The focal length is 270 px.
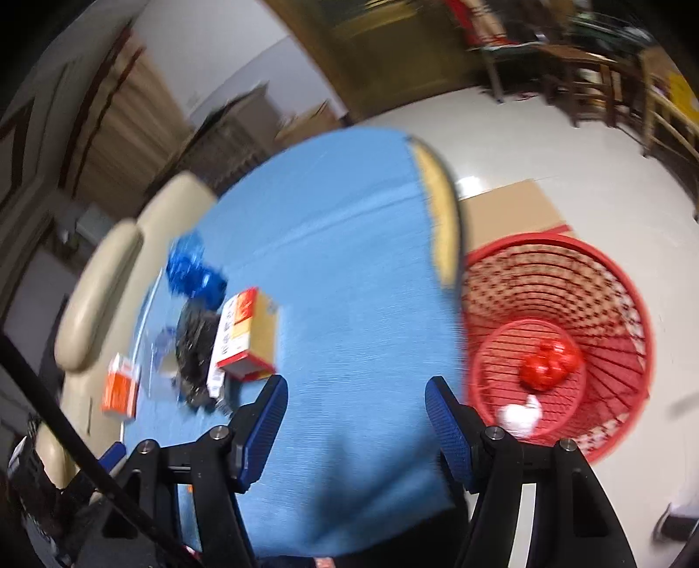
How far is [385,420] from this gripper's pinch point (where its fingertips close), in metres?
0.070

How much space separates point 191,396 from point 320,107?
239.1 cm

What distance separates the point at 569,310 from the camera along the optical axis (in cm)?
25.7

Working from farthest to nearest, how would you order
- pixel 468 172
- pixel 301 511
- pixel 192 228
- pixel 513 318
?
pixel 468 172 → pixel 192 228 → pixel 513 318 → pixel 301 511

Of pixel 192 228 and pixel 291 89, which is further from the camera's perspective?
pixel 291 89

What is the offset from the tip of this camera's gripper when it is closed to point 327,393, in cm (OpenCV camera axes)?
(-2.3, 3.4, 8.5)

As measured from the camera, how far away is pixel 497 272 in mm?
272

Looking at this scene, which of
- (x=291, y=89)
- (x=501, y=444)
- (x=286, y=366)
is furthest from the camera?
(x=291, y=89)

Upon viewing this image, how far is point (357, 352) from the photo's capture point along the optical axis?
0.718ft

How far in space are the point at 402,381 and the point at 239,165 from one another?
7.665 ft

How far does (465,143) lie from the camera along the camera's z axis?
4.152 feet

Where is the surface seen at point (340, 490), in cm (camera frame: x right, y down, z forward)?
(-1.0, 13.7, 16.6)

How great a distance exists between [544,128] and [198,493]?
1.896 metres

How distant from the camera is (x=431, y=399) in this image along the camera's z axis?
109mm

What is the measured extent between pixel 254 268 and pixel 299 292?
0.123 meters

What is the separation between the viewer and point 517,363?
29.9 centimetres

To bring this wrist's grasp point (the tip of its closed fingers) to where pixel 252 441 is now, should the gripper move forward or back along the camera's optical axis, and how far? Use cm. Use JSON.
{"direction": "back", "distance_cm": 5.7}

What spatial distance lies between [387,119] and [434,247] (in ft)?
7.569

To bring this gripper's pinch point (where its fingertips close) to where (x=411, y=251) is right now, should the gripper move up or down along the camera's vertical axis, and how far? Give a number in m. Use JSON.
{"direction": "up", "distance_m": 0.089}

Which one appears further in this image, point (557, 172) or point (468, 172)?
point (468, 172)

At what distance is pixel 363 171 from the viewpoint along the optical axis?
360 mm

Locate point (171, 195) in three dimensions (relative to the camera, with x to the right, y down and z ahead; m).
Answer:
(-0.699, -0.433, 0.787)

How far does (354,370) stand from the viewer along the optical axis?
21.2cm

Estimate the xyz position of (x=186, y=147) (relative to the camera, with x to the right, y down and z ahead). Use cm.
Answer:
(-140.3, -134.4, 162.5)

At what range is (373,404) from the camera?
7.46 inches

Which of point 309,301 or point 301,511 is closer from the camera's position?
point 301,511

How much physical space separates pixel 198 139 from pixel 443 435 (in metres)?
2.438
